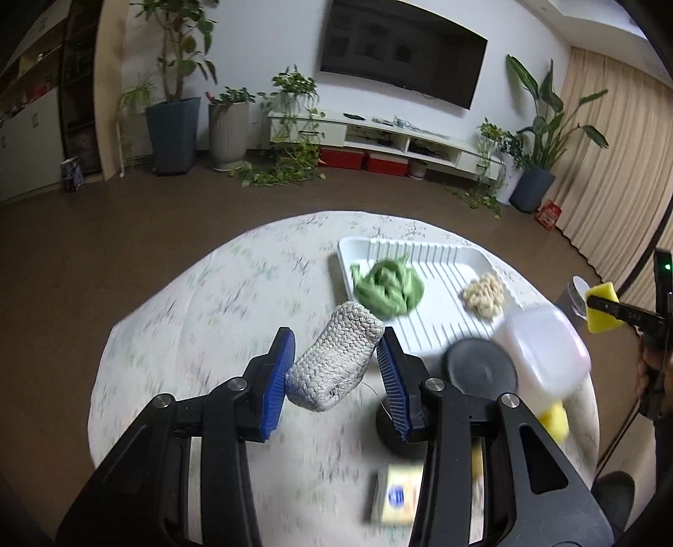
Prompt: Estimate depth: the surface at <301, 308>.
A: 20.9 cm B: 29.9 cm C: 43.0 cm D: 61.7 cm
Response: B: 29.9 cm

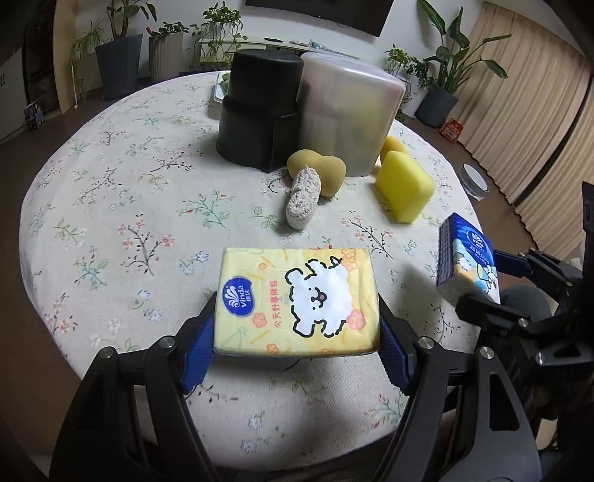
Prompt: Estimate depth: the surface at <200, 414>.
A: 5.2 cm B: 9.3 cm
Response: B: 9.3 cm

